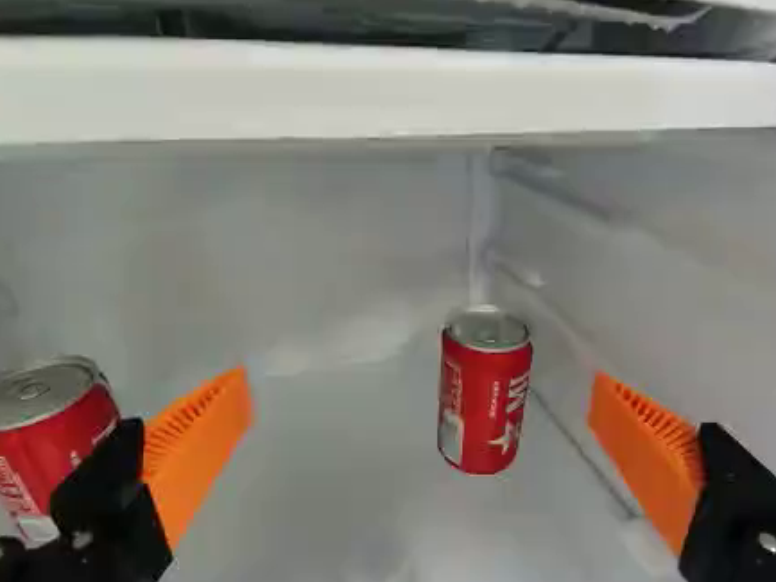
[INFO] the red can at pixel column 486, row 344 measured length: 110 mm
[INFO] breadth of the red can at pixel column 486, row 344: 55 mm
[INFO] farthest of the red can at pixel column 486, row 344 and the fridge: the red can
